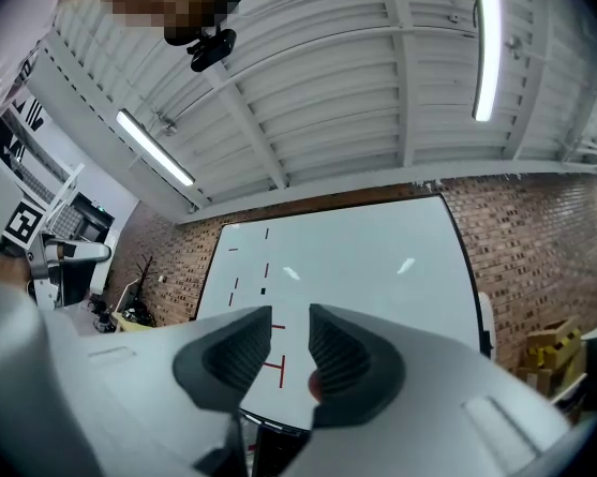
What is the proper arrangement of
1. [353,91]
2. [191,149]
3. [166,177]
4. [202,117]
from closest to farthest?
[353,91] → [202,117] → [191,149] → [166,177]

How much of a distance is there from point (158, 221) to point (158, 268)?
1.642m

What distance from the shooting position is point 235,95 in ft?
3.548

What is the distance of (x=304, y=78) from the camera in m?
1.030

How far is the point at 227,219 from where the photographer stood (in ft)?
6.988

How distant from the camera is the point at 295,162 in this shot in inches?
73.95

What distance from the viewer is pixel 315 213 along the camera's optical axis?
2.490ft

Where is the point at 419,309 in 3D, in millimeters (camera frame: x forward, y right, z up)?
(443, 391, -233)

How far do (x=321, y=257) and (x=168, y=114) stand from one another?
2.222m

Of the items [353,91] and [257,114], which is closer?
[353,91]

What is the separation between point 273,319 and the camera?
23.20 inches

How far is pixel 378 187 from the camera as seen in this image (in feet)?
5.086

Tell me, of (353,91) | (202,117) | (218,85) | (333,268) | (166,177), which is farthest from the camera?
(166,177)

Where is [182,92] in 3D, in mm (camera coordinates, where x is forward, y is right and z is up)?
(1027, -1163, 1470)

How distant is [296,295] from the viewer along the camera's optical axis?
1.998 feet

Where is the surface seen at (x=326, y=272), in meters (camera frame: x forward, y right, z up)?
(0.613, 0.107, -0.131)

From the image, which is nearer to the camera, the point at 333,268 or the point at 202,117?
the point at 333,268

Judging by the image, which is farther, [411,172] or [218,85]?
[411,172]

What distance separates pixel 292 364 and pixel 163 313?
2331mm

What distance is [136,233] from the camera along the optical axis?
3.522m

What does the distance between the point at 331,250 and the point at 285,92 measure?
58.85 inches

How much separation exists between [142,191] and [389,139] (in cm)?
355.8

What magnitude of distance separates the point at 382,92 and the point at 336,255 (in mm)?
1586
